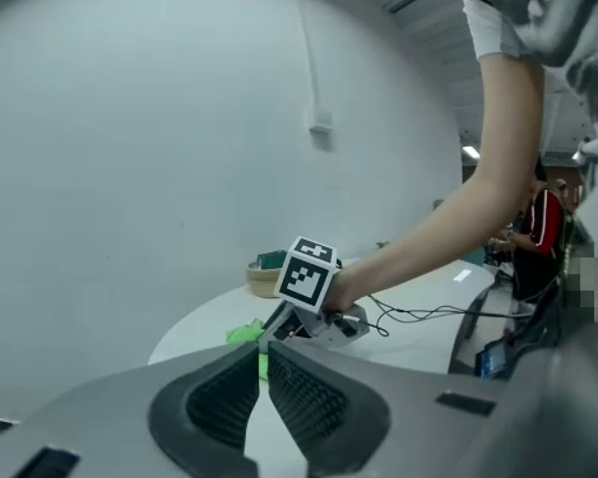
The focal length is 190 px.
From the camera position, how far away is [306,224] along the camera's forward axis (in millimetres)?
759

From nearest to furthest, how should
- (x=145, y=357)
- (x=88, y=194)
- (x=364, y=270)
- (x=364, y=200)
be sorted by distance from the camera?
(x=364, y=270), (x=88, y=194), (x=145, y=357), (x=364, y=200)

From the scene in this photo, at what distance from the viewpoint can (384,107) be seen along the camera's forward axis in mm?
947

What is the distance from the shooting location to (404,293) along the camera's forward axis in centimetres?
54.8

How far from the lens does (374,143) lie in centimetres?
92.0

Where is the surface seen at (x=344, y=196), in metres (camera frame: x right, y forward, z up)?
(0.205, 0.850, 0.185)

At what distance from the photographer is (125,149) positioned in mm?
392

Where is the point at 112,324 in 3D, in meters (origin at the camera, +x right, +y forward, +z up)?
(-0.601, 0.415, -0.289)

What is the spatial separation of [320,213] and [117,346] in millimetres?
925

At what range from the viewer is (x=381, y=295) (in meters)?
0.549

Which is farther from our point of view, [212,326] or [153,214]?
[153,214]

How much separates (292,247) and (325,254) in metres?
0.048

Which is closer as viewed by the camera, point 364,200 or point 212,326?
point 212,326

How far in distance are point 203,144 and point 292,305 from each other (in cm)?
55.0

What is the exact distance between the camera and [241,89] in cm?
55.2

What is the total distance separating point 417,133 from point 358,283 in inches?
54.68

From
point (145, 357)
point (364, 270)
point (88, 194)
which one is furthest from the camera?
point (145, 357)

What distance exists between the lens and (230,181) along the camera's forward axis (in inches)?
22.87

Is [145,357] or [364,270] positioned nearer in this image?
[364,270]

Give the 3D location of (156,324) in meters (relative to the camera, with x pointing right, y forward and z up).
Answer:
(-0.469, 0.496, -0.293)

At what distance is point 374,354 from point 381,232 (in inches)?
31.83

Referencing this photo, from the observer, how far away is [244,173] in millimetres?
602

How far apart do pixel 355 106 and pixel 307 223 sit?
2.052ft
